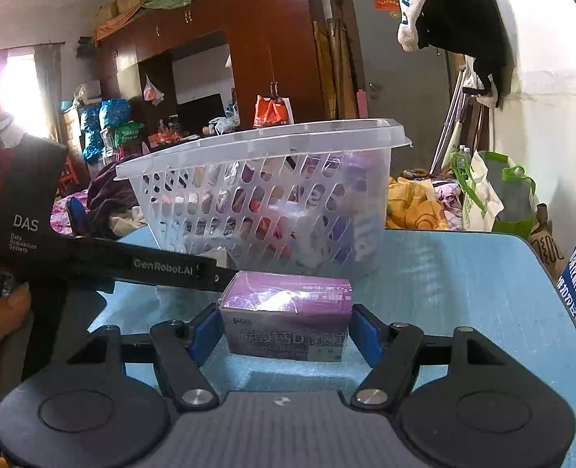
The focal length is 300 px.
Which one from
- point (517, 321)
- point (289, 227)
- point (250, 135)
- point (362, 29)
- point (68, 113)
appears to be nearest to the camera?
point (517, 321)

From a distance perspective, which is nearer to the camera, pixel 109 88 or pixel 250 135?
pixel 250 135

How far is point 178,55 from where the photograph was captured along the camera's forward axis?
269.8 cm

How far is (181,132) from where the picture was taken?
2953 mm

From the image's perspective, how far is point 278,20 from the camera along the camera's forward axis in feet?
6.553

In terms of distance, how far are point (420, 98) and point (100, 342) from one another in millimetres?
2714

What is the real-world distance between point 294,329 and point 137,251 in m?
0.098

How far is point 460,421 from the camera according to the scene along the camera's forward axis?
0.043m

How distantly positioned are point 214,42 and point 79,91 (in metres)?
1.831

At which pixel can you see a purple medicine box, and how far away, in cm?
(286,318), 11.6 cm

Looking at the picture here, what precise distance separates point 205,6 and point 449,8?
2.263 meters

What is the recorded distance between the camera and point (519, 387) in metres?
0.047

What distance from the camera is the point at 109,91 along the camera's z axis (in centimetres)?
285.8

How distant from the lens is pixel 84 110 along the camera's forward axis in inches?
104.32

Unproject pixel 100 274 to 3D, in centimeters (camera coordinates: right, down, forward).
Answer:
(-10.6, 2.2, 14.3)

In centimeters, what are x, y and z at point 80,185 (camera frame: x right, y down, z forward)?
(-246.3, -58.9, 288.4)

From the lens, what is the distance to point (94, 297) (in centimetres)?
14.7

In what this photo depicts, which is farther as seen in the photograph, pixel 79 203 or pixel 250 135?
pixel 79 203
